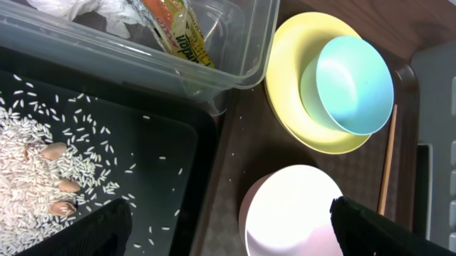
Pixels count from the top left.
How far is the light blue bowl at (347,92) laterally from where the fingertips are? 0.163 meters right
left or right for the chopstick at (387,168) right
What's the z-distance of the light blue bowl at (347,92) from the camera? 0.318 meters
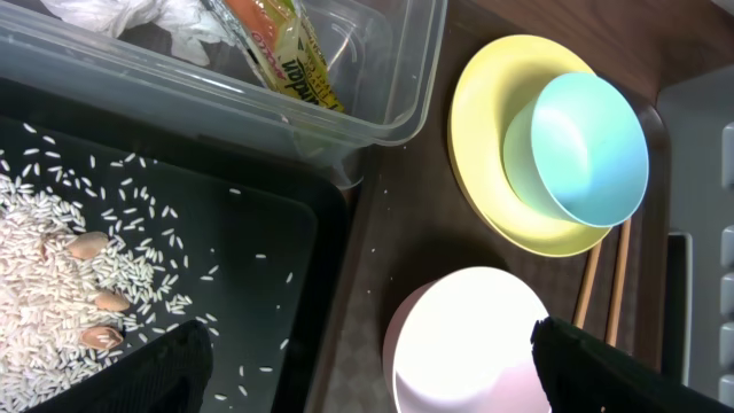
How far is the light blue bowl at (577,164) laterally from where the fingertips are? 0.181 meters right
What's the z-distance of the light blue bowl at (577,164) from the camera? 0.322 meters
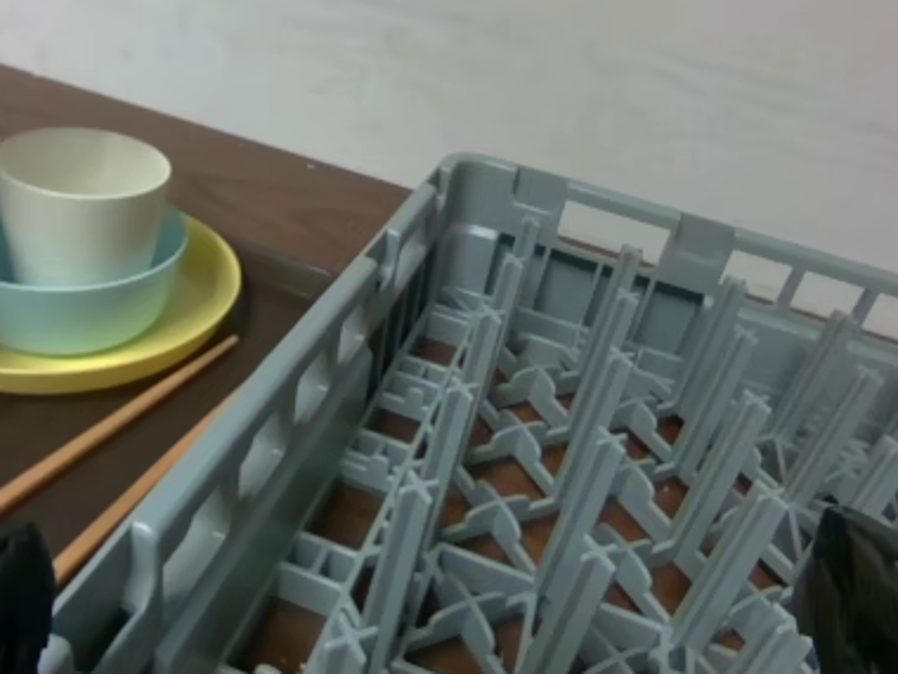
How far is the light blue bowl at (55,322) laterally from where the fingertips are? 0.164 meters left
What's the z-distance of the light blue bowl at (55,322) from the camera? 0.346 meters
